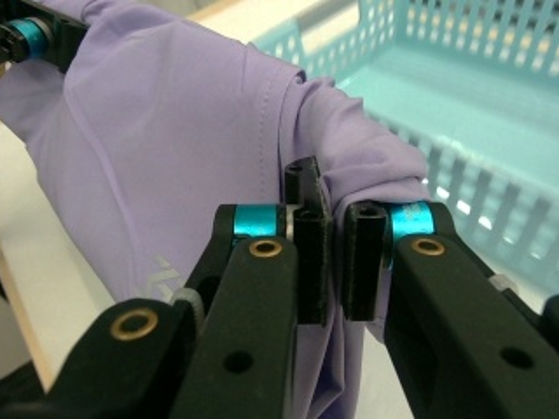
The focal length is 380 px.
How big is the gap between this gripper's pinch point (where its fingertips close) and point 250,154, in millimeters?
33

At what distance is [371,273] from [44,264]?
302 mm

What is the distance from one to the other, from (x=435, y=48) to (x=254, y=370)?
42.4cm

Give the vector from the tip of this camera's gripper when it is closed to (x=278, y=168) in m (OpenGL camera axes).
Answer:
(-0.013, 0.019, -0.003)

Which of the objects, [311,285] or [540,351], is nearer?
[540,351]

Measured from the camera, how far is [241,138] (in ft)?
0.394

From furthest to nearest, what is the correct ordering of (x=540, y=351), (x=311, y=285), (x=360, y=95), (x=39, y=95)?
(x=360, y=95) → (x=39, y=95) → (x=311, y=285) → (x=540, y=351)

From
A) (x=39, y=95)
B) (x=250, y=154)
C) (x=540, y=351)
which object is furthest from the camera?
(x=39, y=95)

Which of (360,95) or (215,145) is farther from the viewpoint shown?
(360,95)

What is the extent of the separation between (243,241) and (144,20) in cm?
12.6

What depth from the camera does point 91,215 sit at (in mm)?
149

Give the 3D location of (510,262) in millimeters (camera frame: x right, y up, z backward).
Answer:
(138, -32, -221)

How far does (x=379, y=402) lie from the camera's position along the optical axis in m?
0.198

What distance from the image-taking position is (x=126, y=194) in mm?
143

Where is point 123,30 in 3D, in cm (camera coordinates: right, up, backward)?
(-6.4, 7.4, -15.8)

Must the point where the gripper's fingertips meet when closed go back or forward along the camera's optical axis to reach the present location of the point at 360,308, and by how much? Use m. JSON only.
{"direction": "back", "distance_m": 0.022}

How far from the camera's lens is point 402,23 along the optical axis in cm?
40.2

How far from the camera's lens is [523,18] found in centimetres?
31.3

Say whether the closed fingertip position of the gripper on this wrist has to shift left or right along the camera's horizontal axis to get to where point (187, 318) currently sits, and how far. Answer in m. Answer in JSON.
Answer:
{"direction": "left", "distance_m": 0.027}

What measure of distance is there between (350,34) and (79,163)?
30.5 centimetres

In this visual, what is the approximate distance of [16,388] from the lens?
0.357 metres

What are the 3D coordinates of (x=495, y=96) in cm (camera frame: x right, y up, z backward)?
(19.7, 10.3, -33.7)

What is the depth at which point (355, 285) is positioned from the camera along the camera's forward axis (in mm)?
88

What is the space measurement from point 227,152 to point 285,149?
22 mm

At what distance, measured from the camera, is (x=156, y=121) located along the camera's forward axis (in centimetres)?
13.9

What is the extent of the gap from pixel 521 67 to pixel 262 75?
324 mm

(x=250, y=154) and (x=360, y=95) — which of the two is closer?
(x=250, y=154)
